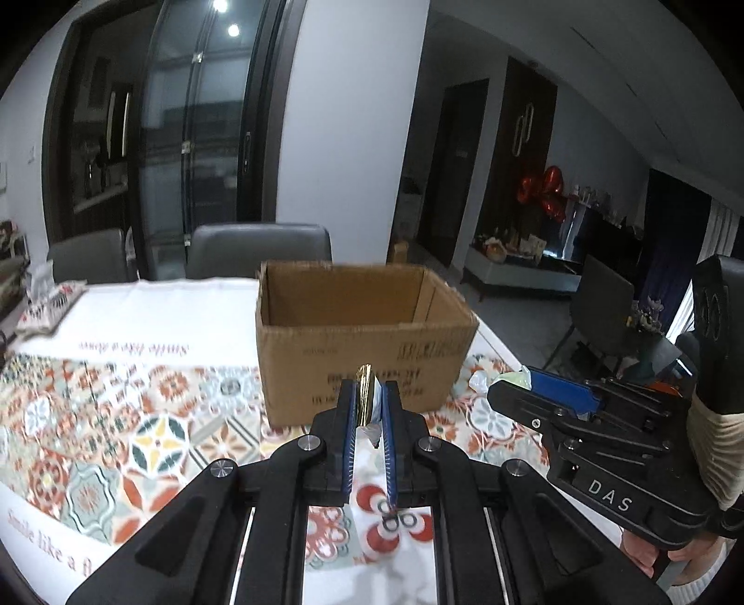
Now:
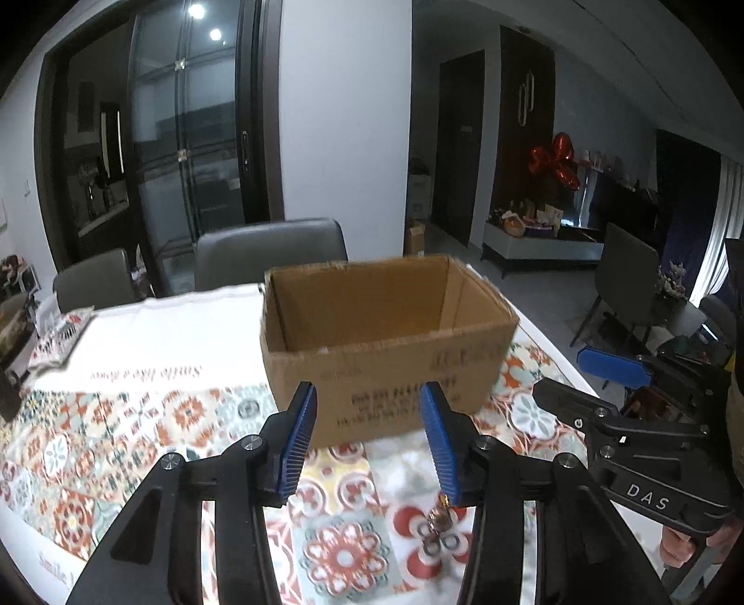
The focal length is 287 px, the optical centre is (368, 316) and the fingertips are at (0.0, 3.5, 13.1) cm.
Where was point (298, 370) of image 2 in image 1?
[285, 344]
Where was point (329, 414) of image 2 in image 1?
[307, 391]
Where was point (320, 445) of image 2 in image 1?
[294, 423]
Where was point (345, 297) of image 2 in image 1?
[329, 293]
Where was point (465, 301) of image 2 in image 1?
[435, 307]
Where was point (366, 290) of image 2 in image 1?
[348, 289]
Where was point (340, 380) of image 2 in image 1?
[319, 357]
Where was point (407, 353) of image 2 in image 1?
[378, 340]
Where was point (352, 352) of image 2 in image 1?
[332, 332]
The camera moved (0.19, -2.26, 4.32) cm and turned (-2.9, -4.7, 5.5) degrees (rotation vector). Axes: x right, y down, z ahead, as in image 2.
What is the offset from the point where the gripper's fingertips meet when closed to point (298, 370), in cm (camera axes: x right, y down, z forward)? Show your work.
Match in image 1: (285, 344)
Lens distortion: small
With the camera's turn undone = (285, 344) rotated by (2.9, 4.7, -5.5) degrees = (313, 336)
Shift in y = 336 - 370 = -34 px
Pixels from centre = 336 - 316 = 20 px
Depth = (focal length × move down - pixels from centre × move ahead) / shift = (287 × (-2.26) - 20 × 4.32) / (-34) = (-648.62 - 86.4) / (-34) = -735.02 / (-34) = 21.6 cm
Right of the camera ≈ -5.4 cm
Down from the camera ≈ 4.2 cm
From the fingertips = (right, down, depth) - fingertips = (-5.4, 4.2, 21.6) - (0.0, 3.5, 13.1) = (-5.4, 0.7, 8.5) cm
Would the fingertips close on that exact spot? no
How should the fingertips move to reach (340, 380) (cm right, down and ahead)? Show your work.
Match in image 1: (319, 357)
Lens distortion: small
With the camera's turn undone = (319, 357) rotated by (2.9, 4.7, -5.5) degrees = (347, 345)
Shift in y = 345 - 380 = -35 px
Pixels from centre = 345 - 316 = 29 px
Depth = (focal length × move down - pixels from centre × move ahead) / shift = (287 × (-2.26) - 29 × 4.32) / (-35) = (-648.62 - 125.28) / (-35) = -773.9 / (-35) = 22.1 cm
Right of the camera = (x - centre x) × depth / focal length = (340 - 368) × 22.1 / 287 = -2.2 cm
Down from the camera = (y - centre y) × depth / focal length = (380 - 316) × 22.1 / 287 = 4.9 cm
From the fingertips = (right, down, depth) - fingertips = (-2.2, 4.9, 22.1) - (0.0, 3.5, 13.1) = (-2.2, 1.4, 9.0) cm
Would the fingertips close on that exact spot? no
